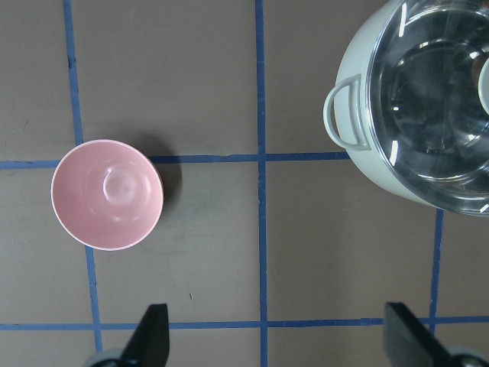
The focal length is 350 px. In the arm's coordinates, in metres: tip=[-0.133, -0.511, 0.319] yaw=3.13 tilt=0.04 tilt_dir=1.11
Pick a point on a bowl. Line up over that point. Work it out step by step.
Bowl: pixel (105, 186)
Where the gripper would land: (260, 193)
Gap right in the image ≈ -0.205 m
Gap up in the image ≈ 0.012 m
Image right, in the arm's axes = (cos(yaw), sin(yaw)) = (cos(3.13), sin(3.13)) = (-1.000, 0.012)
Image up, in the arm's axes = (-sin(yaw), cos(yaw)) = (-0.012, -1.000)
Move = gap right × image right + gap up × image up = -0.205 × (-1.000, 0.012) + 0.012 × (-0.012, -1.000) = (0.205, -0.014) m
Goal = tip + move = (-0.133, -0.511) + (0.205, -0.014) = (0.072, -0.525) m
Length of the move = √(0.205² + (-0.014)²) = 0.205 m
Lined up before the move (within 0.02 m)? 0.205 ≥ 0.02, so no
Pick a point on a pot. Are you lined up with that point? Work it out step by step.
Pot: pixel (409, 93)
Where the gripper would land: (260, 193)
Gap right in the image ≈ 0.173 m
Gap up in the image ≈ 0.125 m
Image right, in the arm's axes = (cos(yaw), sin(yaw)) = (cos(3.13), sin(3.13)) = (-1.000, 0.012)
Image up, in the arm's axes = (-sin(yaw), cos(yaw)) = (-0.012, -1.000)
Move = gap right × image right + gap up × image up = 0.173 × (-1.000, 0.012) + 0.125 × (-0.012, -1.000) = (-0.174, -0.123) m
Goal = tip + move = (-0.133, -0.511) + (-0.174, -0.123) = (-0.307, -0.634) m
Length of the move = √((-0.174)² + (-0.123)²) = 0.213 m
Lined up (within 0.02 m)? 0.213 ≥ 0.02, so no
